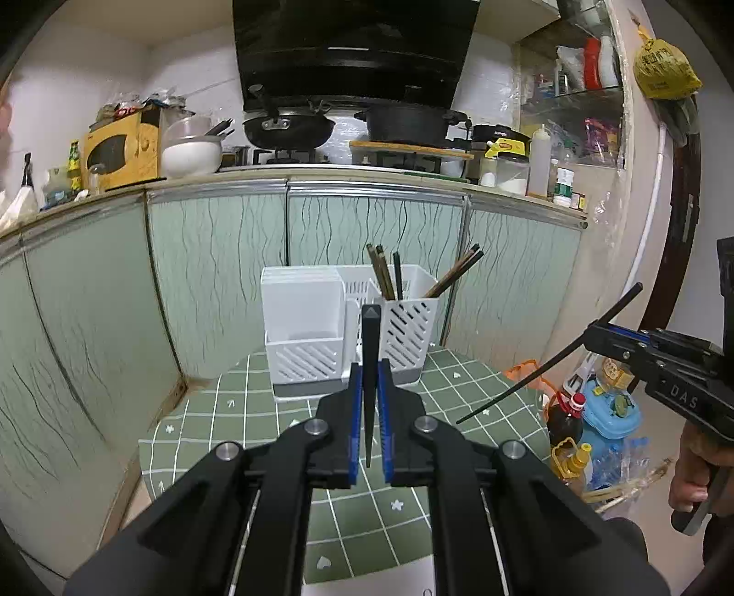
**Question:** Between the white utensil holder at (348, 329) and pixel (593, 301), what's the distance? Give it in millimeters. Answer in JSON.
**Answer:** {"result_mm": 774}

